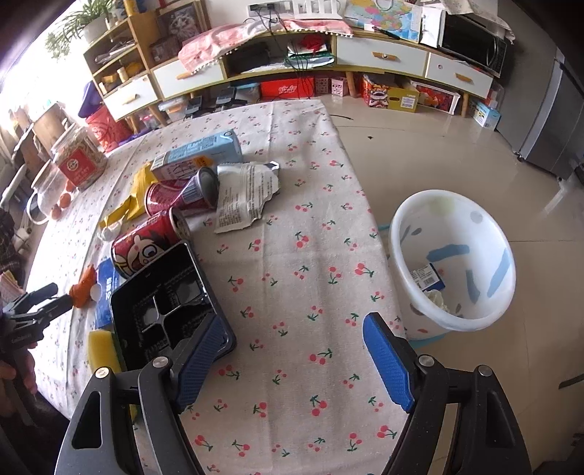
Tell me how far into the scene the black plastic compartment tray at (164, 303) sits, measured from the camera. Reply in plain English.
Approximately 18.8 cm.
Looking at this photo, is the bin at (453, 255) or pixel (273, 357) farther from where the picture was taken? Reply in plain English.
That's the bin at (453, 255).
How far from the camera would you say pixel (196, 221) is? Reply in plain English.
24.3 cm, roughly.
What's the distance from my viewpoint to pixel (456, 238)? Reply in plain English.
Pixel (456, 238) sits about 29.0 cm away.
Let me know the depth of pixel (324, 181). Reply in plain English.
Roughly 25.7 cm.
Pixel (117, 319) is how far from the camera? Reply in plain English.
That's 16.8 cm.
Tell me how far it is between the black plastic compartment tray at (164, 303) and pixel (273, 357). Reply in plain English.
About 11.6 cm apart.
